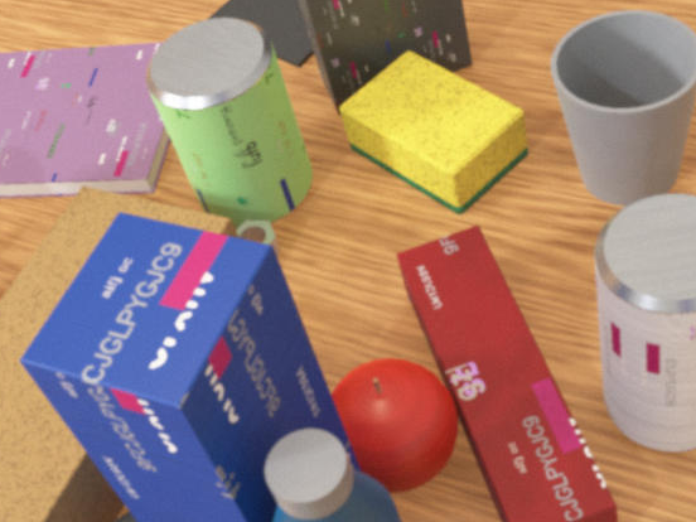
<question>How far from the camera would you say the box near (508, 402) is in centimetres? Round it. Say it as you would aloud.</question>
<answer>fifty-seven centimetres</answer>
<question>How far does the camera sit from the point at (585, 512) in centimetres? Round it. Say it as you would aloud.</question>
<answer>fifty-three centimetres</answer>
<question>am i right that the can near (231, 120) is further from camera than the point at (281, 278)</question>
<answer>yes</answer>
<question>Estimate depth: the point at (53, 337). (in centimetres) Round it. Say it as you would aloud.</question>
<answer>forty-two centimetres</answer>
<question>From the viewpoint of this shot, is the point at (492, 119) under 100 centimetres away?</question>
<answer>yes</answer>
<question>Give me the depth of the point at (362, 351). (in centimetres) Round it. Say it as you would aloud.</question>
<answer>sixty-five centimetres</answer>
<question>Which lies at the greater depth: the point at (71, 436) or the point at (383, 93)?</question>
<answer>the point at (383, 93)</answer>
